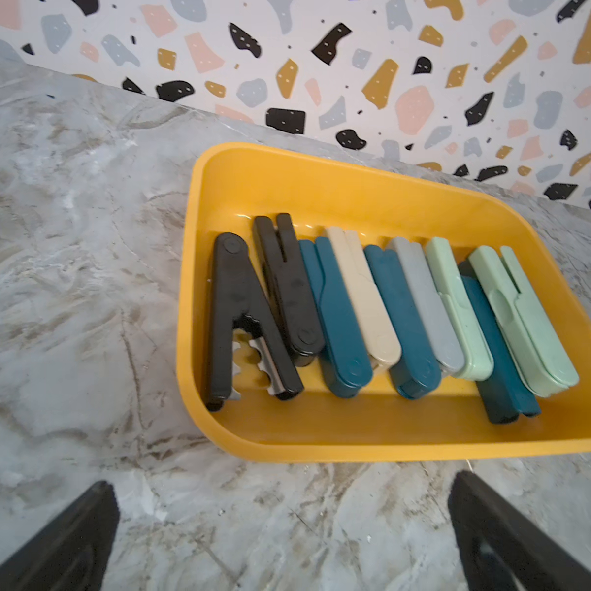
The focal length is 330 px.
[INFO] finger-to-yellow box located at (248, 179) gap: 25.8 centimeters
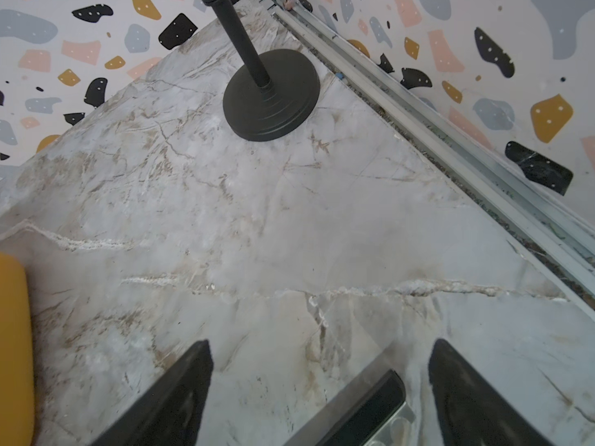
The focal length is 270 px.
[INFO] finger-to-mustard-yellow storage box located at (1, 348) gap: 31.6 centimeters
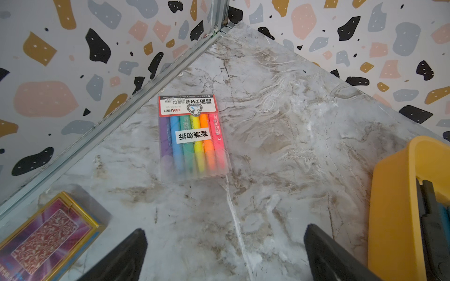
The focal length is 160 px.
[INFO] finger-to-rainbow-striped highlighter packet located at (194, 154) gap: 13.8 centimeters
